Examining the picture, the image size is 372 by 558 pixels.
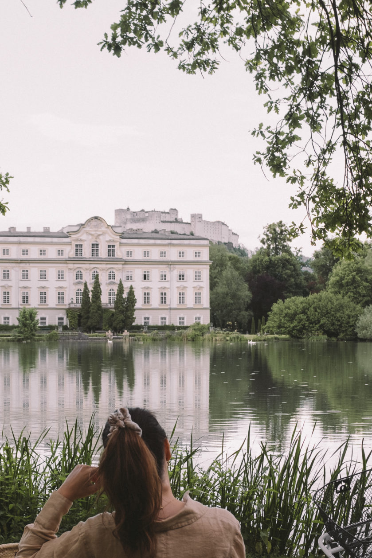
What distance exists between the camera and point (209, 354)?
169ft

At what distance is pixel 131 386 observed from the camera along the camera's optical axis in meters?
26.4

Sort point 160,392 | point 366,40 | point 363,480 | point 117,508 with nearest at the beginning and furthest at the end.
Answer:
point 117,508
point 363,480
point 366,40
point 160,392

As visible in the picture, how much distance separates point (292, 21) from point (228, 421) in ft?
33.7

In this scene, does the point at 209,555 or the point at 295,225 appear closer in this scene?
the point at 209,555

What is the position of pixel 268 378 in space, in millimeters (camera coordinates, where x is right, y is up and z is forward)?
(2825, -3471, 28067)

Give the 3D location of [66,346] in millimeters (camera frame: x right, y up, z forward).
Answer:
(-10010, -5642, 67038)

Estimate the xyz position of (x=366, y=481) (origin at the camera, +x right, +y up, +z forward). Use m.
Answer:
(1.42, -1.61, 6.38)

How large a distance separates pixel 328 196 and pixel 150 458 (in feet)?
18.7

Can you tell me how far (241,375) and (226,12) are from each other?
23254 mm

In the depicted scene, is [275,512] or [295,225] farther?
[295,225]

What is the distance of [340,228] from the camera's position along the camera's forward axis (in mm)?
7392

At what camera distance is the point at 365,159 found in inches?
270

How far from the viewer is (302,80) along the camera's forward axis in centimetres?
738

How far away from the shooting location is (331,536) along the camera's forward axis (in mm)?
2755

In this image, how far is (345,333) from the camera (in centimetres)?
6909

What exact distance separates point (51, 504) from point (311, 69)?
5.87m

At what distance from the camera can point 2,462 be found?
6.53m

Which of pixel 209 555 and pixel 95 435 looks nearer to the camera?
pixel 209 555

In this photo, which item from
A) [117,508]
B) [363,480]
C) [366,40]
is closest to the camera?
[117,508]

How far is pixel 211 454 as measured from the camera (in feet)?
38.1

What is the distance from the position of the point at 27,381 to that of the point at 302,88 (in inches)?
846

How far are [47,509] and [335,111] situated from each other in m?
5.67
